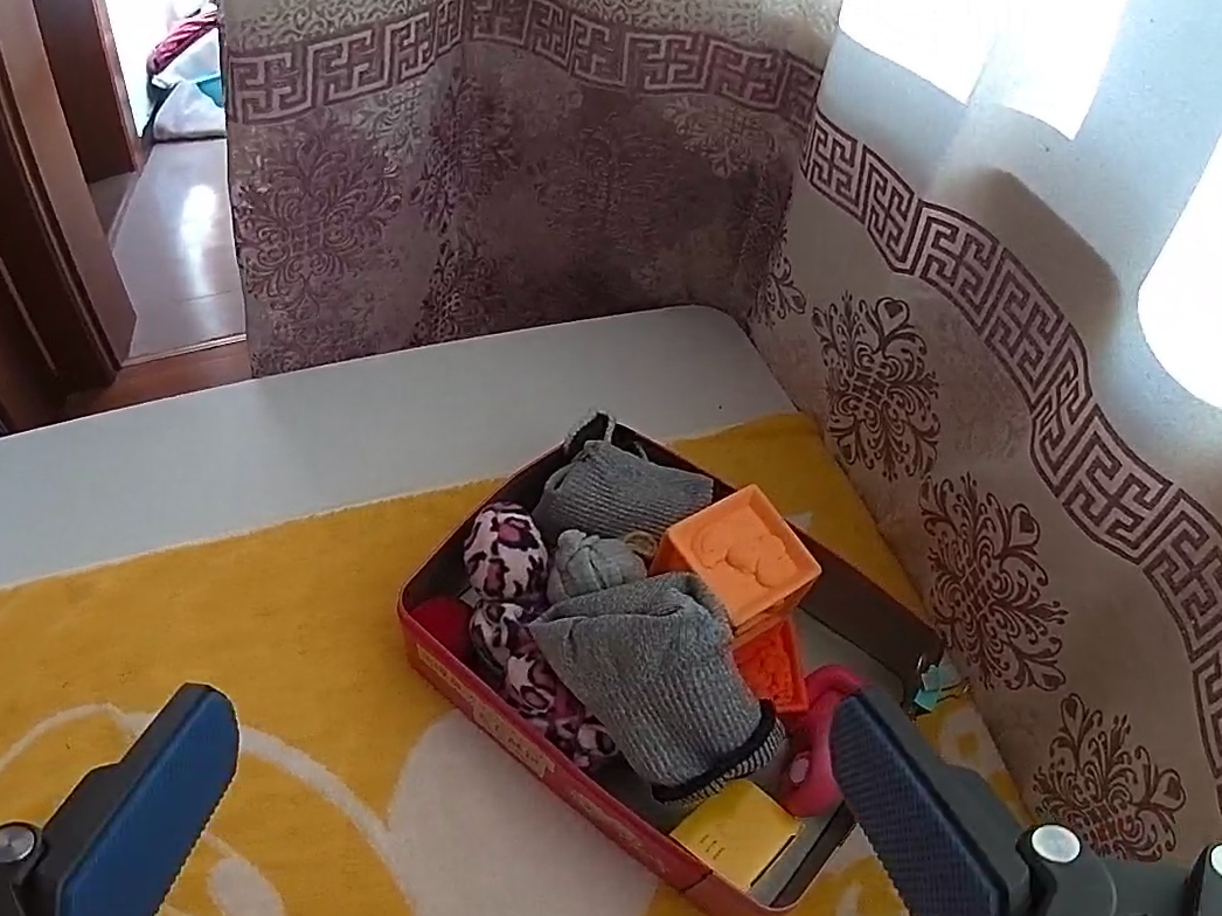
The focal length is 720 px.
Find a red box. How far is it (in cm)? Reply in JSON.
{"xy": [841, 599], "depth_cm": 37.5}
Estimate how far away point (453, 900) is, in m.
0.30
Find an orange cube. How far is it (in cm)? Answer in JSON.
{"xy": [750, 557], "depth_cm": 30.2}
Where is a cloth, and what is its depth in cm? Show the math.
Pixel: (613, 494)
Edge pixels: (542, 493), (710, 484)
Size in pixels = √((710 − 542)² + (493 − 484)²) = 168 px
Physical size ≈ 8.8 cm
Distance = focal length × physical size / size in pixels = 720 × 8.8 / 168 = 37.7 cm
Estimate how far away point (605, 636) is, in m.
0.26
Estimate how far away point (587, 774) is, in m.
0.31
